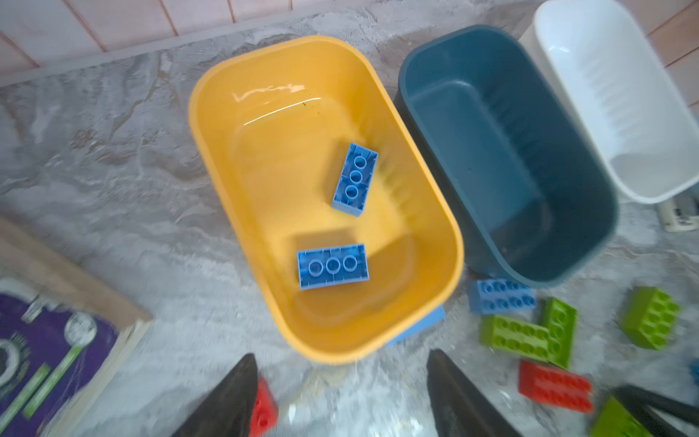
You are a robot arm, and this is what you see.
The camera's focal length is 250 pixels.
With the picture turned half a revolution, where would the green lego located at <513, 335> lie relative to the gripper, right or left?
left
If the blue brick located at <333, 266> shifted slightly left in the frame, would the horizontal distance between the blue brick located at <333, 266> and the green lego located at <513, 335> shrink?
no
